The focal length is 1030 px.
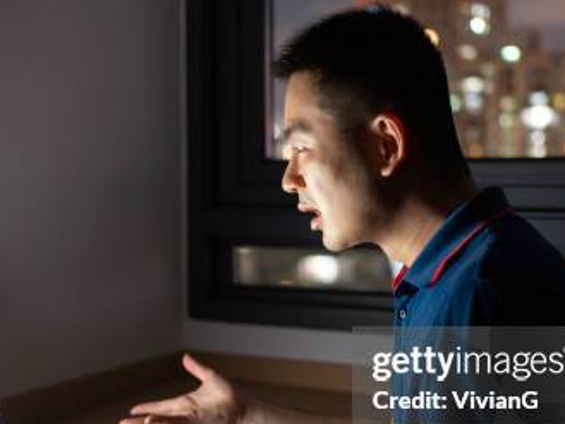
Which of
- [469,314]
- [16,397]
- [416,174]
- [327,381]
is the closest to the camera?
[469,314]

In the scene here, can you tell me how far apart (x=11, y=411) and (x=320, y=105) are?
90 centimetres

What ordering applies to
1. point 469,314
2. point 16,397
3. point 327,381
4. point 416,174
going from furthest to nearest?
point 327,381
point 16,397
point 416,174
point 469,314

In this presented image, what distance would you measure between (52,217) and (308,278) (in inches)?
26.3

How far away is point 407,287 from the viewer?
1.38 metres

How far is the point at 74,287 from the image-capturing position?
2.13 meters

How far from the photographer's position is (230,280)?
2463 millimetres

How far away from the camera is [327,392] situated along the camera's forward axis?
2.27 m

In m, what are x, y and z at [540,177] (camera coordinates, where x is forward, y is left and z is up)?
(2.16, -0.53, 0.07)

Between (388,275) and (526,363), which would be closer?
(526,363)

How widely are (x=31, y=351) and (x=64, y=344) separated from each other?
11 cm

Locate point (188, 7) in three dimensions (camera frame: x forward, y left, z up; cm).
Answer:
(245, 22, 48)

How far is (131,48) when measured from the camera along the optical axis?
2.30 meters

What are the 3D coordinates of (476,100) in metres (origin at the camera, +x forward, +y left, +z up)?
(2.84, -0.53, 0.30)

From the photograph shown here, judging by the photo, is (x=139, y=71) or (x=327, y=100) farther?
(x=139, y=71)

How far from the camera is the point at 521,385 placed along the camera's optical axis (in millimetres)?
1148

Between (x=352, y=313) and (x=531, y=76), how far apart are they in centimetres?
70

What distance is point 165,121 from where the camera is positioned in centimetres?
243

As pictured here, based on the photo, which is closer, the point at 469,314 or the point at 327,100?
the point at 469,314

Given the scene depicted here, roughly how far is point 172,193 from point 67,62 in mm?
480

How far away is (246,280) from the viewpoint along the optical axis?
2.46 metres

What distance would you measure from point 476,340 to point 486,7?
5.36ft

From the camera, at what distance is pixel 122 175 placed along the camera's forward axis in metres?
2.28
